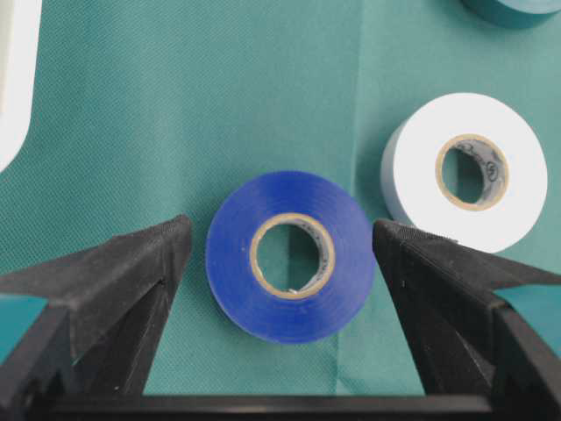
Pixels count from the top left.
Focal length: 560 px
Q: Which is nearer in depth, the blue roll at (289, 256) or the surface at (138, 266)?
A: The surface at (138, 266)
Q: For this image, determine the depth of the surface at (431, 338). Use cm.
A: Approximately 13.1 cm
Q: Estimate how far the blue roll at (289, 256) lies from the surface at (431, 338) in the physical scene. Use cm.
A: Approximately 12.1 cm
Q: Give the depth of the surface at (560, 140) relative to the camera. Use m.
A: Approximately 0.282 m
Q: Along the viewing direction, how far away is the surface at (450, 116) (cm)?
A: Approximately 25.2 cm
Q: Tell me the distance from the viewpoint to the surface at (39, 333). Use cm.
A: Approximately 9.1 cm
